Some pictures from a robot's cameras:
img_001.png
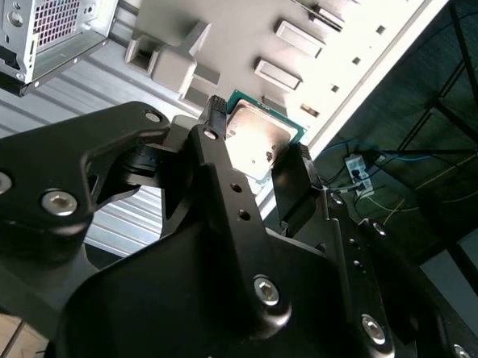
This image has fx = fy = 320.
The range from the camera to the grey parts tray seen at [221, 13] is 34.6 cm.
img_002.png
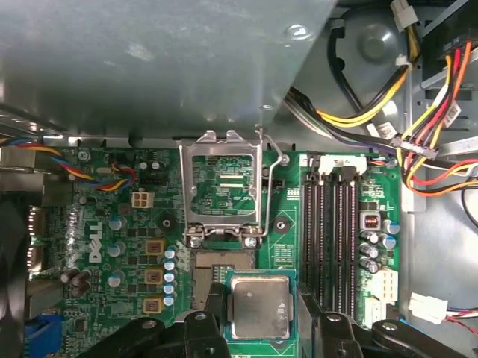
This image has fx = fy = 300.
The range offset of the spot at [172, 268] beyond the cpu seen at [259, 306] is 3.0 cm.
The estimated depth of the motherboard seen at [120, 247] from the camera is 18.9 cm.
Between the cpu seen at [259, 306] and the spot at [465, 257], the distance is 16.7 cm.
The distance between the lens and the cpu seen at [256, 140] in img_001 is 14.9 cm.
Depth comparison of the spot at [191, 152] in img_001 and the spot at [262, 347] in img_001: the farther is the spot at [191, 152] in img_001.
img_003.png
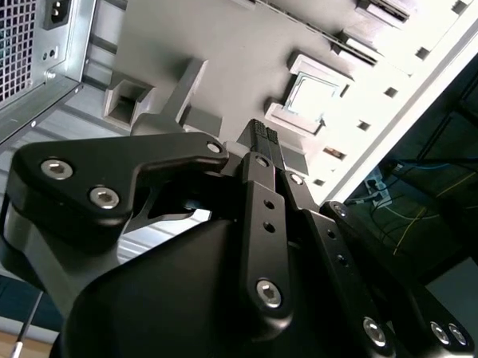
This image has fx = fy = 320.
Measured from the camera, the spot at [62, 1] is 22.9 cm away.
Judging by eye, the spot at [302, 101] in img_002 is 18.0 cm from the camera.
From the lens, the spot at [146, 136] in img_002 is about 20.0 cm away.
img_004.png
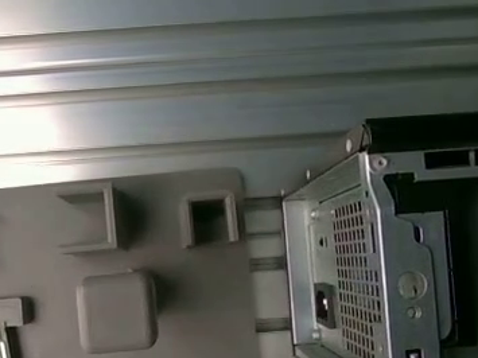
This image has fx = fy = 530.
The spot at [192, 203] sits 30.8 cm from the camera.
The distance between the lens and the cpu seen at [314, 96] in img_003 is 28.4 cm.
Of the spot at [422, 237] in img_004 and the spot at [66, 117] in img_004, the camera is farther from the spot at [66, 117] in img_004.
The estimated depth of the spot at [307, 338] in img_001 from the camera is 7.0 cm.
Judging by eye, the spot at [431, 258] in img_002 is 21.4 cm from the camera.
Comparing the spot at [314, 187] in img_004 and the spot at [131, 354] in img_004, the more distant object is the spot at [131, 354] in img_004.
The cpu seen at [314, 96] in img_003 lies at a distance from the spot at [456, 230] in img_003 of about 132.6 cm.
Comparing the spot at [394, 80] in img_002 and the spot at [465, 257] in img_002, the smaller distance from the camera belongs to the spot at [394, 80] in img_002.
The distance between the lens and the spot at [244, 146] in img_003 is 14.9 cm.
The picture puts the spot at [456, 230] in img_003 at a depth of 128.4 cm.
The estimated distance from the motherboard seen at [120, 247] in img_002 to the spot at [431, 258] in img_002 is 21.8 cm.
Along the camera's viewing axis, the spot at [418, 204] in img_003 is 140.0 cm out.
